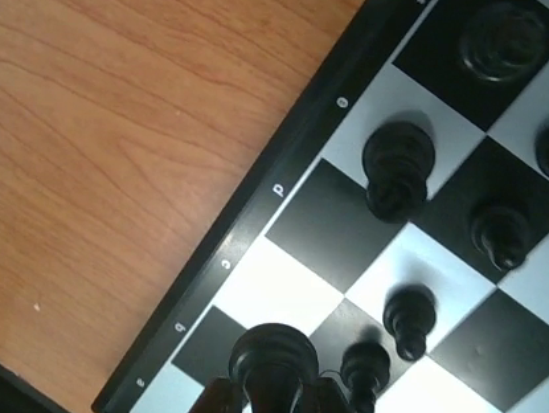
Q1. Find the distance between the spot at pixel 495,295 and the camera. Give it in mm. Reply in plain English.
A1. The estimated depth of the spot at pixel 495,295 from the camera is 150 mm.

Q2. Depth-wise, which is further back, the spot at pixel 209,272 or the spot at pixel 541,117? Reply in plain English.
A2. Of the pair the spot at pixel 209,272 and the spot at pixel 541,117, the one farther out is the spot at pixel 209,272.

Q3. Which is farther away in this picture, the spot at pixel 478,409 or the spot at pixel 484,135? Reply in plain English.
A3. Of the spot at pixel 478,409 and the spot at pixel 484,135, the camera is farther from the spot at pixel 478,409.

